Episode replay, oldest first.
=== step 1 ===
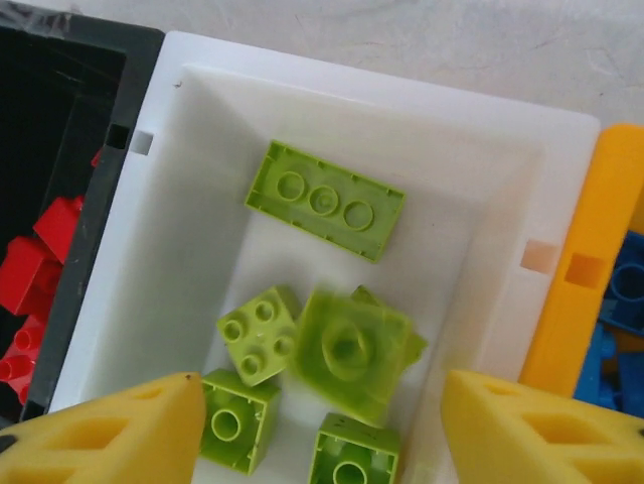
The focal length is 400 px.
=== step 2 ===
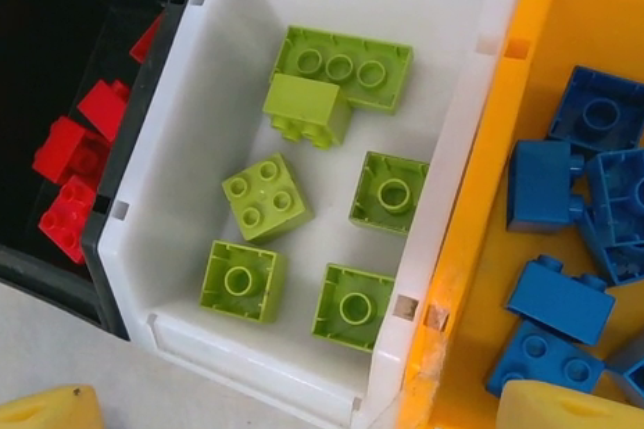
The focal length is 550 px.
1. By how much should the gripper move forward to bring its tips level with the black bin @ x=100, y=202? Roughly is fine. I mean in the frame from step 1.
46 millimeters.
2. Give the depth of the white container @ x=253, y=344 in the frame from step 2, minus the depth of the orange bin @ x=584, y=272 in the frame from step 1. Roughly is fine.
130 millimeters.
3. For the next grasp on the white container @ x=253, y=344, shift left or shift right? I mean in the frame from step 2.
Left.
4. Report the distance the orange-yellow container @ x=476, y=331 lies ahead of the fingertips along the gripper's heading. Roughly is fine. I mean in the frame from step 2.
115 millimeters.
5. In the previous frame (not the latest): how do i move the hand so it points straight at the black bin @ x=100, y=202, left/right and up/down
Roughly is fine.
Left 68 millimeters, up 30 millimeters.
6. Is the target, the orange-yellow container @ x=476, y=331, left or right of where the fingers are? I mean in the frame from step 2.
Right.
